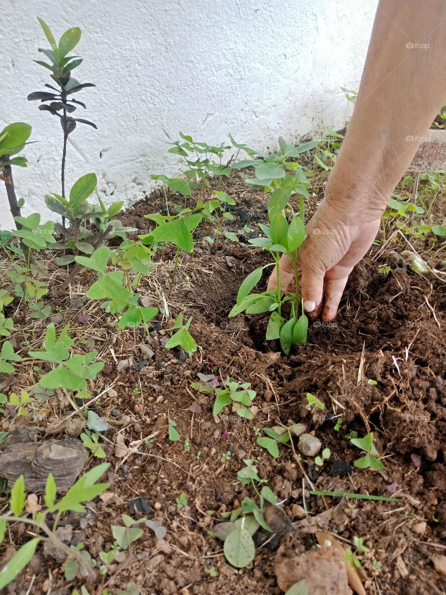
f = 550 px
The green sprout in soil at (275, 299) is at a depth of 688 mm.
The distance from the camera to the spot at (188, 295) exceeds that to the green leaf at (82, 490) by 332 mm.
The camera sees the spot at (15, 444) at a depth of 541 mm.
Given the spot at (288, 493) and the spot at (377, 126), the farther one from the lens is the spot at (377, 126).
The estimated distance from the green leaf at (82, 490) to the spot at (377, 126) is 480 mm.
